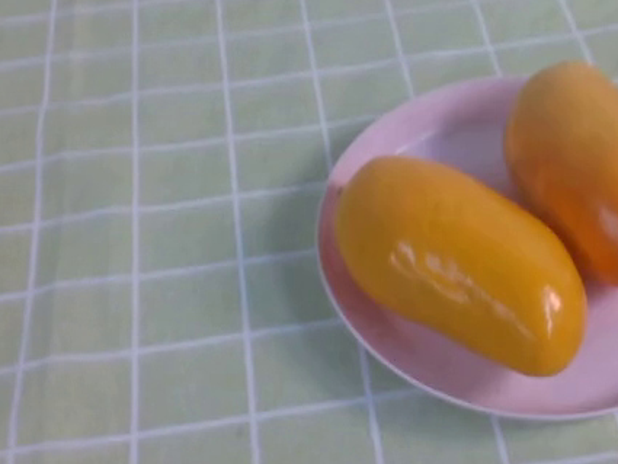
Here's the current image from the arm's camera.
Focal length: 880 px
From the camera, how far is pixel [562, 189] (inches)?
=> 13.6 inches.
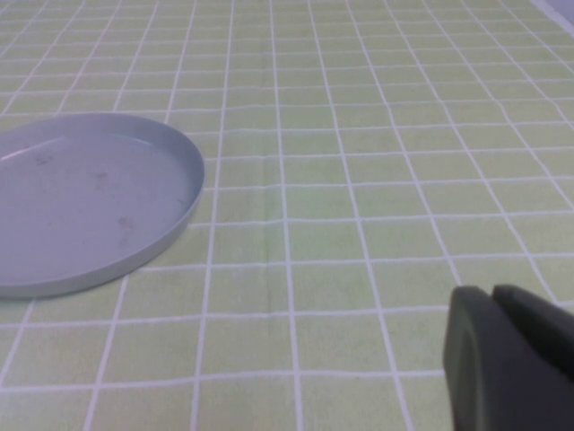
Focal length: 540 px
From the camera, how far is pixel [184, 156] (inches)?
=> 16.7 inches.
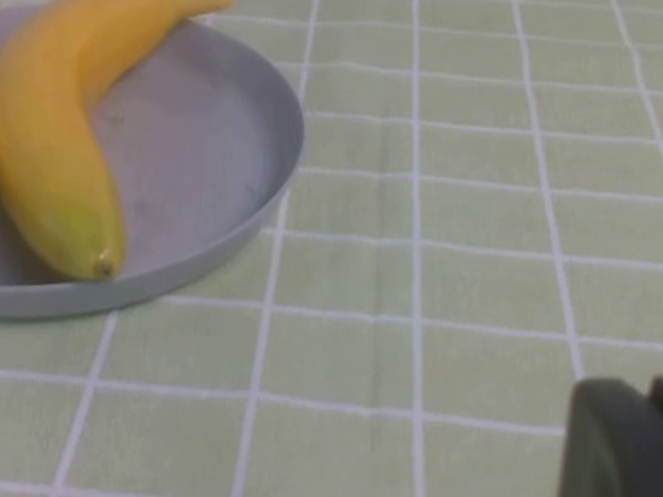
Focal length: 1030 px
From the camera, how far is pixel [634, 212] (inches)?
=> 16.1 inches.
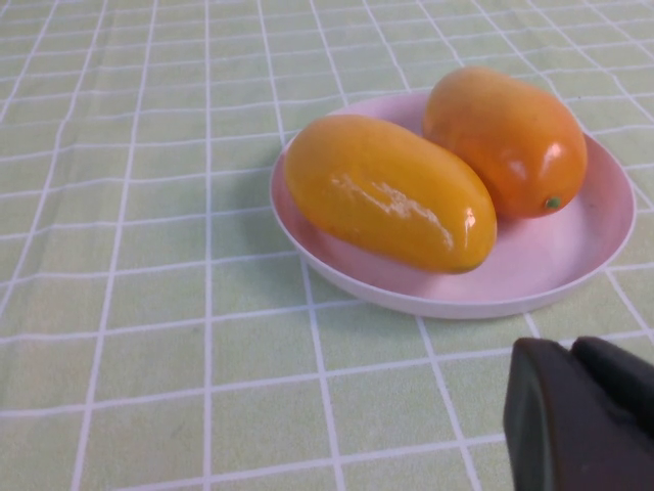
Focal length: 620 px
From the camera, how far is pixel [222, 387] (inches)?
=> 10.1 inches.
